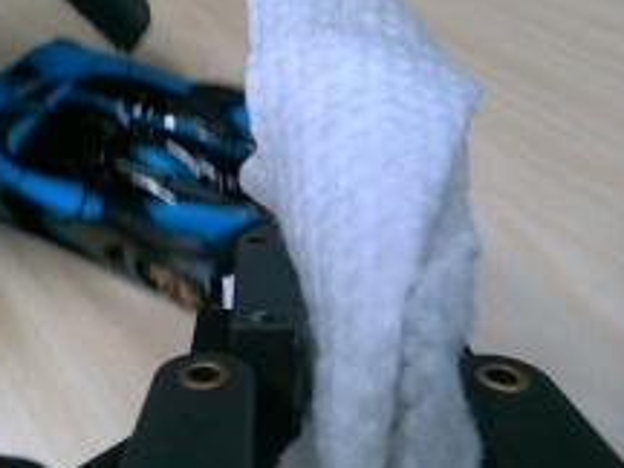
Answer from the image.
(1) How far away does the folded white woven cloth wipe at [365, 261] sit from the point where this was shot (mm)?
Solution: 80
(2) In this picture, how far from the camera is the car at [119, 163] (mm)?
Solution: 166
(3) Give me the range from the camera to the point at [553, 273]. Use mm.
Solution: 167
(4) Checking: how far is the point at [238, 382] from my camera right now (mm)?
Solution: 70
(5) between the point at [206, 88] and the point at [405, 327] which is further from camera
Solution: point at [206, 88]
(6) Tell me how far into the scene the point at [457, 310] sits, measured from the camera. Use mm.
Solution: 84
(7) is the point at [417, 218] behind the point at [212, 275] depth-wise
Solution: No.
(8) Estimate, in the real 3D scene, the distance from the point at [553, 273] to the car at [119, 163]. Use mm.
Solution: 117
